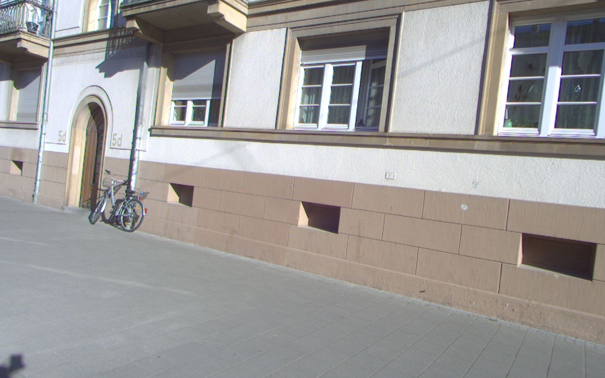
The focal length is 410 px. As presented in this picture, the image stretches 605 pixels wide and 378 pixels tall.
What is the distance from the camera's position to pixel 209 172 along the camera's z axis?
8644 millimetres

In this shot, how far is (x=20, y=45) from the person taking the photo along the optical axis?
12.3 m

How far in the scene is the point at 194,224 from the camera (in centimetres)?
882

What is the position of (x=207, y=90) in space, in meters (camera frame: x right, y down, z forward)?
(-2.03, -2.03, 9.16)

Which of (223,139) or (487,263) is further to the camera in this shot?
(223,139)

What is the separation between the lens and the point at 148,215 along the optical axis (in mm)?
9657

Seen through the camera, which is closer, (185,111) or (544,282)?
(544,282)

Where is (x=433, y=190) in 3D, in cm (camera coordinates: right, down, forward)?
(192, 3, 595)

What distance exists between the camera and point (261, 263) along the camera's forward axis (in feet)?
24.6

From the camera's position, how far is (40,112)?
1301 cm

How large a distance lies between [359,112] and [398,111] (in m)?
1.21

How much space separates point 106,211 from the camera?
10.7 m

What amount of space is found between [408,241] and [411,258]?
246 mm

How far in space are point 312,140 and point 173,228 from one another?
12.8 ft

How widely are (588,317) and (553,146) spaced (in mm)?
2034

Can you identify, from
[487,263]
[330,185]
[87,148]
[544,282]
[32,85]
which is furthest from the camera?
[32,85]

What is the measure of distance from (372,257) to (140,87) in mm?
7078

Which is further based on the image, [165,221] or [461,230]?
[165,221]

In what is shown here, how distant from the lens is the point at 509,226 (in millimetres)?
5303

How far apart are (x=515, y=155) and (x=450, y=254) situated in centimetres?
156

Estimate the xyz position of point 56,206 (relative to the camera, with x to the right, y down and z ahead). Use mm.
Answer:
(-6912, 481, 12103)

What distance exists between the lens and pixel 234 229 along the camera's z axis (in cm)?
813

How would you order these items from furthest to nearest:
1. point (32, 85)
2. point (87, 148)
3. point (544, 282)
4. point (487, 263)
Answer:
point (32, 85)
point (87, 148)
point (487, 263)
point (544, 282)
